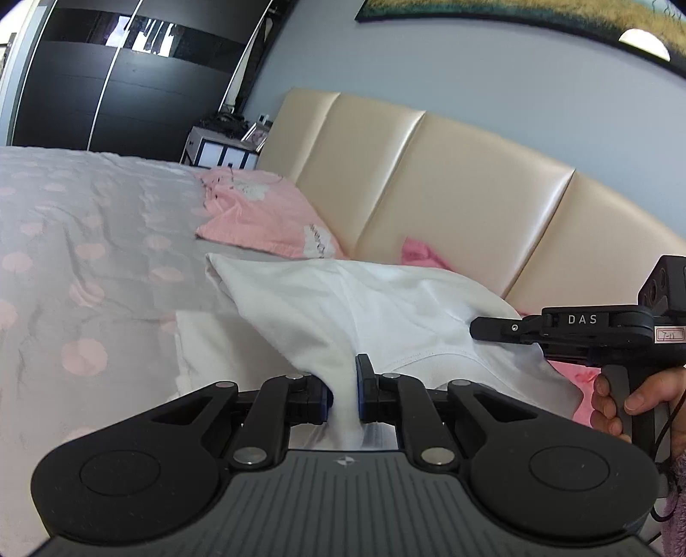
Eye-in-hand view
more distant of the point at (264, 36) / the point at (589, 399): the point at (264, 36)
greater camera distance (the point at (404, 400), the point at (202, 72)): the point at (202, 72)
dist the point at (264, 36) to the point at (404, 400): 251.5 cm
distance camera to the point at (421, 22): 88.6 cm
